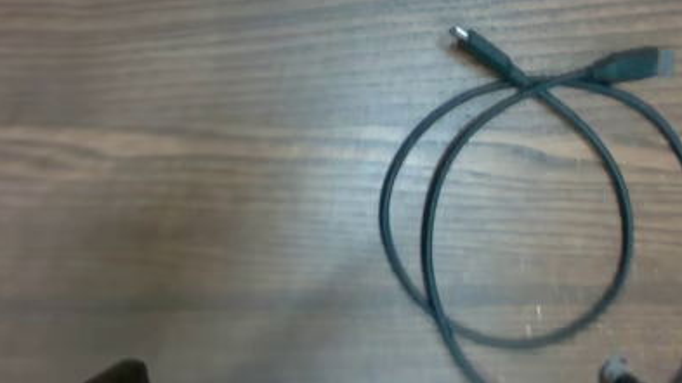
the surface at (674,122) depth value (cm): 26.9
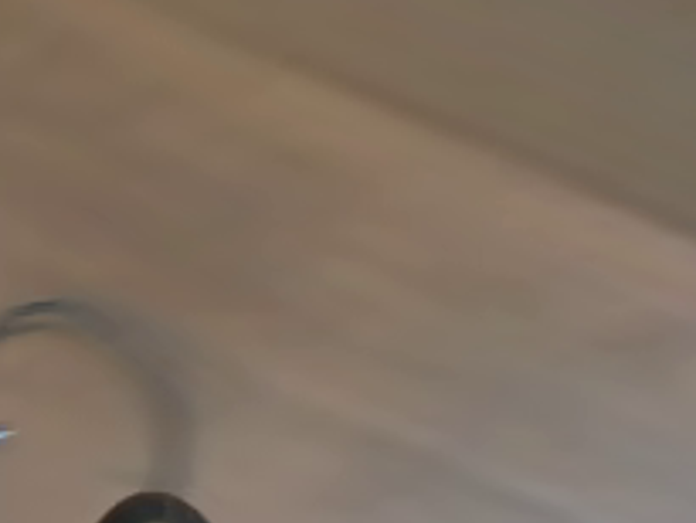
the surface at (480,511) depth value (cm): 52.8
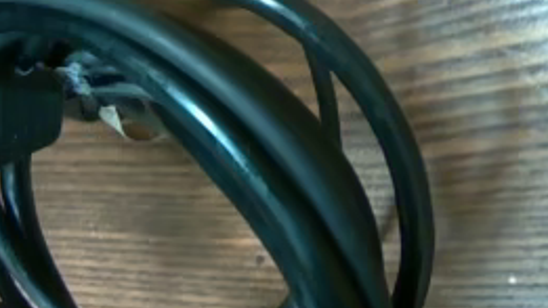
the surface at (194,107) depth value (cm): 8.8
